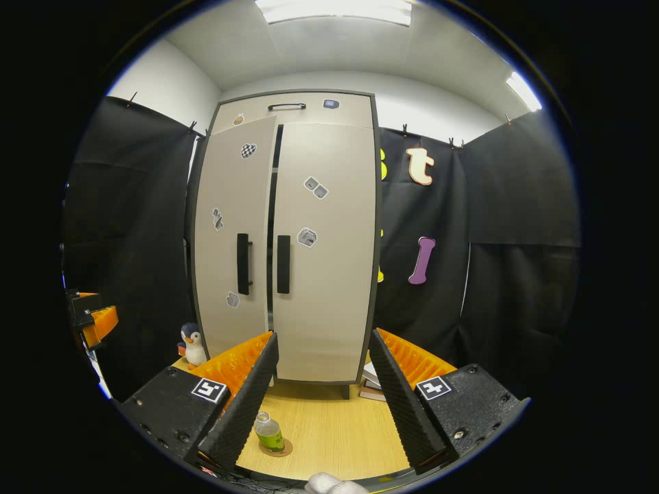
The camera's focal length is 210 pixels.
Would you say the spot at pixel (432, 221) sits under 30 inches away from the camera? Return a boolean.
=> false
Quick check: how far is the spot at pixel (364, 413) from the spot at pixel (165, 296), in inches?
=> I'd say 37.5 inches.
Now find how far the spot at pixel (458, 302) is from the spot at pixel (279, 187). [inches]
=> Just about 49.2 inches.
Say the depth of the spot at pixel (458, 302). [inches]
=> The depth is 42.4 inches.
What distance separates the spot at pixel (318, 169) from the camera, in inches?
=> The depth is 17.6 inches.
